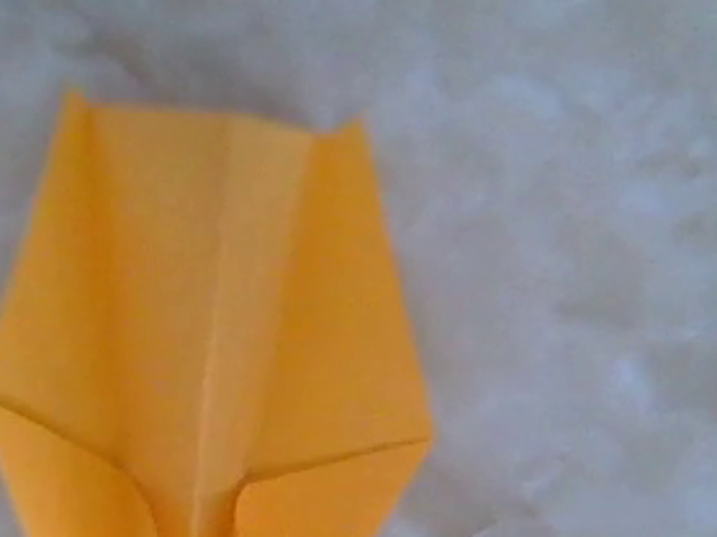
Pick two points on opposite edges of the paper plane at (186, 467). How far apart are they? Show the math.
True size: about 11.2 cm
Endpoints: (13, 508), (429, 410)
Size in the image = sqrt((429 - 13)^2 + (508 - 410)^2) = 427 px
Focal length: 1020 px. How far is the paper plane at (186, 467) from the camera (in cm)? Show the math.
Depth = focal length * true size / size in the image = 1020 * 11.2 / 427 = 26.8 cm
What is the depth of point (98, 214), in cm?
27.0
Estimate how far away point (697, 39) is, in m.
0.325
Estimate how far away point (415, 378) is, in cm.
27.9
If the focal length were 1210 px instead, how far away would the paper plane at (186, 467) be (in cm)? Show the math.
Depth = focal length * true size / size in the image = 1210 * 11.2 / 427 = 31.7 cm
